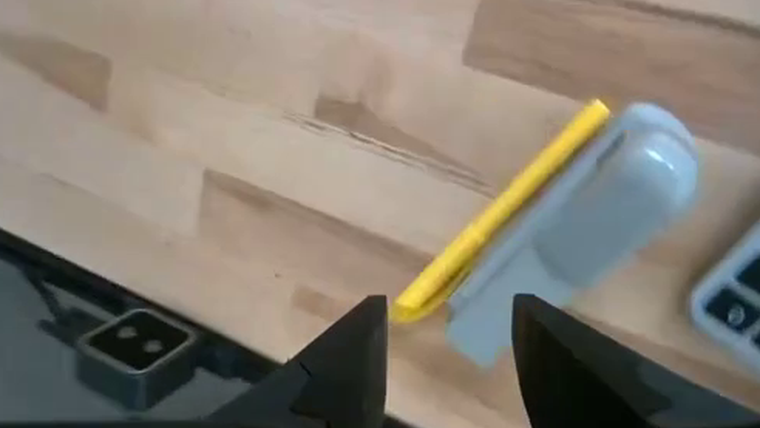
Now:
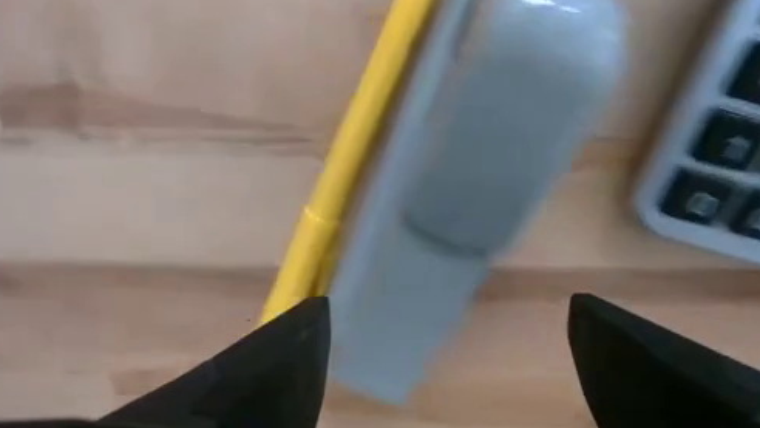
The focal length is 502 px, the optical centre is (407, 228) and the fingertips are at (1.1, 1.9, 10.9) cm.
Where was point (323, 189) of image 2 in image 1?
[487, 216]
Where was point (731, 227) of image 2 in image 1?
[755, 340]
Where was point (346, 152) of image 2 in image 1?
[511, 198]
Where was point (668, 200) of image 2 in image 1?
[711, 304]
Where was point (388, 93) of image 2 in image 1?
[549, 173]
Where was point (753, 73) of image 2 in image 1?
out of view
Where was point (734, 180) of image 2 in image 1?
out of view
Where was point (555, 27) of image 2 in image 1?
[661, 167]
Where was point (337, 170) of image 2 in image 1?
[500, 208]
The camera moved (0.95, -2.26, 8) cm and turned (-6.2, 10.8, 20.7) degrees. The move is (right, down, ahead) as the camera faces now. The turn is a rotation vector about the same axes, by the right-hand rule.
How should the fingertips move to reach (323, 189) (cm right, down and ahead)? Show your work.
In image 1: (487, 216)
Lens distortion: small
Without the rotation = (487, 216) rotated by (6.2, -10.8, -20.7) degrees = (375, 152)
Disparity in x = 375 − 323 = 52 px
Pixels from centre = 375 − 407 = -32 px
Depth = (focal length × move right − pixels from centre × move ahead) / disparity = (502 × 0.95 − (-32) × 8) / 52 = (476.9 − (-256)) / 52 = 732.9 / 52 = 14.1 cm
Right of the camera = (x − centre x) × depth / focal length = (323 − 407) × 14.1 / 502 = -2.4 cm
Down from the camera = (y − centre y) × depth / focal length = (189 − 228) × 14.1 / 502 = -1.1 cm
Offset = (right, down, depth) − fingertips = (-2.4, -1.1, 14.1) − (1.1, 1.9, 10.9) = (-3.5, -3.0, 3.2) cm
Would the fingertips close on that exact spot? no
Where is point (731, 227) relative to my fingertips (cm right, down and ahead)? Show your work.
In image 1: (755, 340)
Lens distortion: small
Without the rotation = (755, 340) rotated by (6.2, -10.8, -20.7) degrees = (635, 177)
Disparity in x = 635 − 731 = -96 px
Pixels from centre = 635 − 407 = 228 px
Depth = (focal length × move right − pixels from centre × move ahead) / disparity = (502 × 0.95 − 228 × 8) / (-96) = (476.9 − 1824) / (-96) = -1347.1 / (-96) = 14.0 cm
Right of the camera = (x − centre x) × depth / focal length = (731 − 407) × 14.0 / 502 = 9.0 cm
Down from the camera = (y − centre y) × depth / focal length = (227 − 228) × 14.0 / 502 = 0.0 cm
Offset = (right, down, depth) − fingertips = (9.0, 0.0, 14.0) − (1.1, 1.9, 10.9) = (7.9, -1.9, 3.1) cm
Would the fingertips close on that exact spot? no
